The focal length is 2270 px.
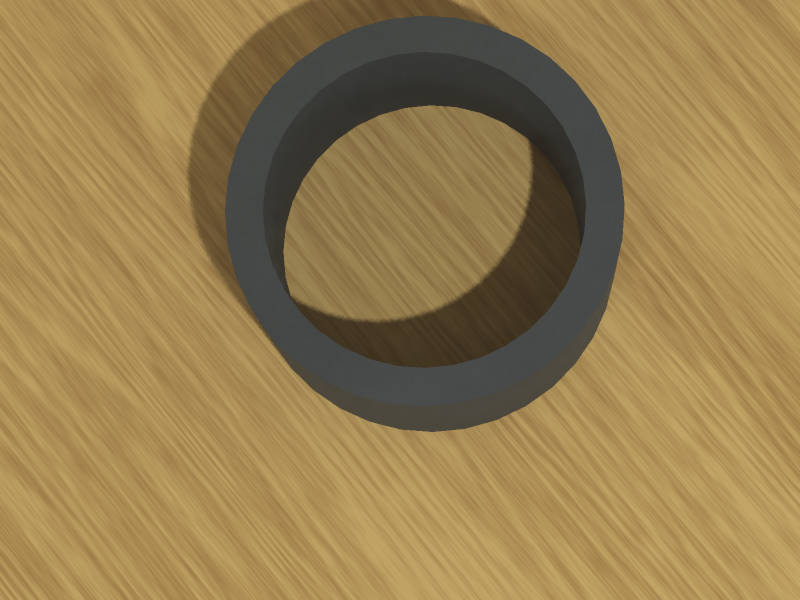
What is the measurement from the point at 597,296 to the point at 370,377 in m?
0.056

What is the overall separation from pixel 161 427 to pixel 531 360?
0.346ft

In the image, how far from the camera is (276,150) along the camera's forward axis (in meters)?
0.538

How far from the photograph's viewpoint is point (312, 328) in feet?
1.734

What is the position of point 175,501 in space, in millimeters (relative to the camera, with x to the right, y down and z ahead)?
(-57, 51, 571)

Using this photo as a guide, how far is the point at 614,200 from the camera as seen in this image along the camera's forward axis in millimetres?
530

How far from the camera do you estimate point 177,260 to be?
0.583m

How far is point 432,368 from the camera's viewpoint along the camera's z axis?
0.525 m

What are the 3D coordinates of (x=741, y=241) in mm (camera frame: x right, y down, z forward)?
(87, -15, 576)

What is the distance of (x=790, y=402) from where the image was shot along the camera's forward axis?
1.863 ft

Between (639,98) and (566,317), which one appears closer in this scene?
(566,317)

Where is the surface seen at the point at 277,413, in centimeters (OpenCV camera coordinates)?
(-3.1, 2.9, 57.4)

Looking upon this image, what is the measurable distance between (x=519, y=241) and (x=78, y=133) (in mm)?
118

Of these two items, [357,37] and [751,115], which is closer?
[357,37]

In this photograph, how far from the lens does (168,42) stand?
593 mm

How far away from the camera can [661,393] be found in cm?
57.0

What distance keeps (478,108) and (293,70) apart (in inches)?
2.43

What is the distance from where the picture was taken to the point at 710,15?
58.7 centimetres

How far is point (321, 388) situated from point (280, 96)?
0.072 meters

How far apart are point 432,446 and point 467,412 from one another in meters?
0.031
